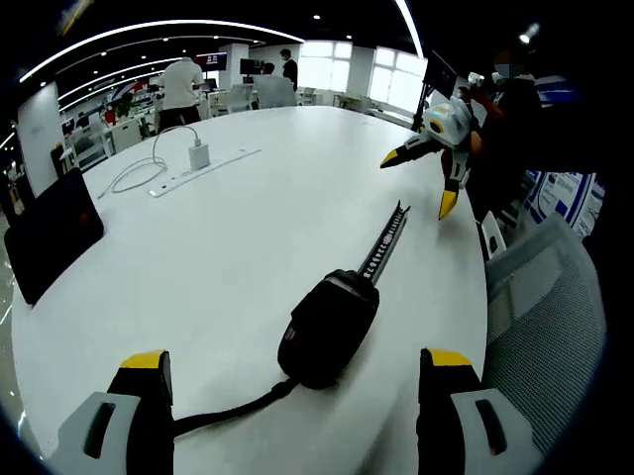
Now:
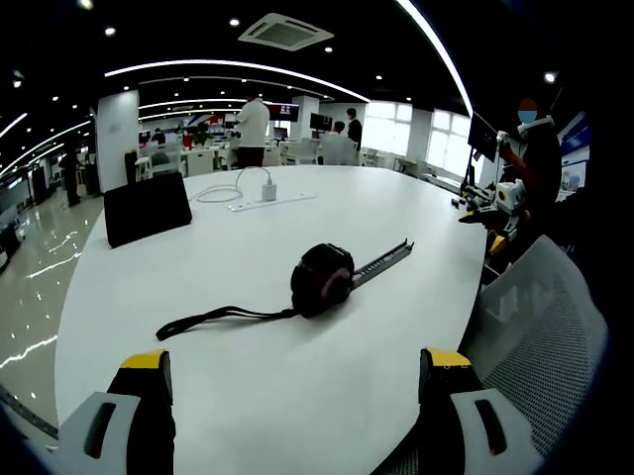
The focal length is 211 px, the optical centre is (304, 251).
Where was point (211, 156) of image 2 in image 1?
[137, 125]
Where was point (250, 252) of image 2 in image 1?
[185, 269]
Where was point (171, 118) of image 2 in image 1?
[94, 97]
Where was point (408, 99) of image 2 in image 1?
[348, 37]
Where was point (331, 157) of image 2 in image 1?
[267, 100]
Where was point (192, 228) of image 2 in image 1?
[109, 238]
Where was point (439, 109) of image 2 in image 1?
[382, 46]
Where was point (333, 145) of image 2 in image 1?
[268, 88]
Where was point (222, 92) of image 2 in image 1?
[143, 57]
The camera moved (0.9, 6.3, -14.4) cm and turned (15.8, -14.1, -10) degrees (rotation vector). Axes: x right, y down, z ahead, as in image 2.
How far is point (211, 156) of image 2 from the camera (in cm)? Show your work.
Same point in image 1: (137, 125)
Lens distortion: too large to triangulate
Depth ≈ 296.1 cm
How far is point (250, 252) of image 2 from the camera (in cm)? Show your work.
Same point in image 1: (185, 269)
Lens distortion: too large to triangulate
Depth ≈ 38.3 cm
